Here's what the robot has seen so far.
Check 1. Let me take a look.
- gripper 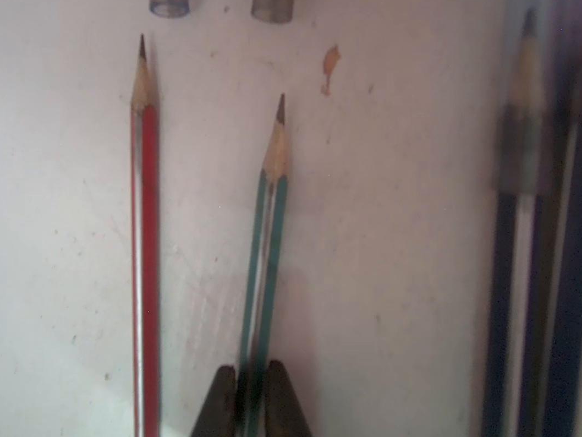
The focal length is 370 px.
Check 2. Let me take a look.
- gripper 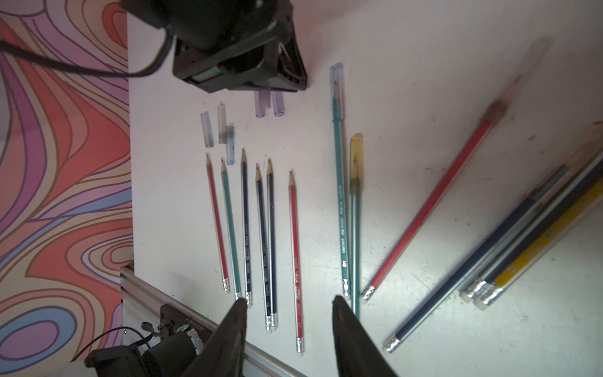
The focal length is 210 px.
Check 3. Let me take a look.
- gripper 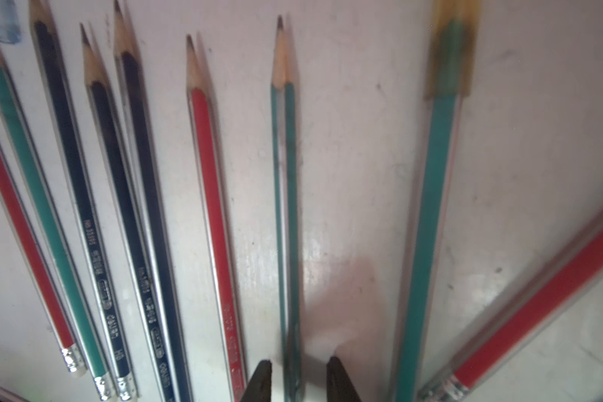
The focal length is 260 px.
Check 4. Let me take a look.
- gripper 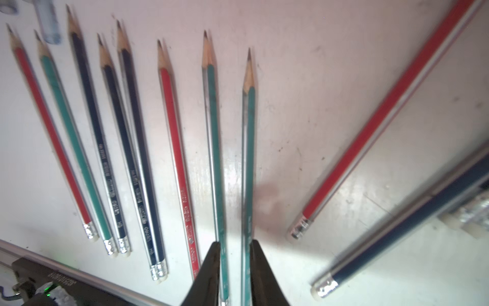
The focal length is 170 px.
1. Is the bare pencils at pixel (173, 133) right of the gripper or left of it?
left
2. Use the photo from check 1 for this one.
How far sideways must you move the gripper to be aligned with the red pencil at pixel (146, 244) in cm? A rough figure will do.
left: 3 centimetres
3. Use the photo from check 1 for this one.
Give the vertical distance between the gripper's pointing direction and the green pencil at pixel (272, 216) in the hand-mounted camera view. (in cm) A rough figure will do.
up: 4 centimetres
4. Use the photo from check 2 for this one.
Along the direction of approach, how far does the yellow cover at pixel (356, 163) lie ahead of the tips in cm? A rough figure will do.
12 centimetres
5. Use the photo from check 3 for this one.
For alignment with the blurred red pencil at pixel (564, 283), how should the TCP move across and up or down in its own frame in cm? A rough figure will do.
right: 7 centimetres, up: 5 centimetres
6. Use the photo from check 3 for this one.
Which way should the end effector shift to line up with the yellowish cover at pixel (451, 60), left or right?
right
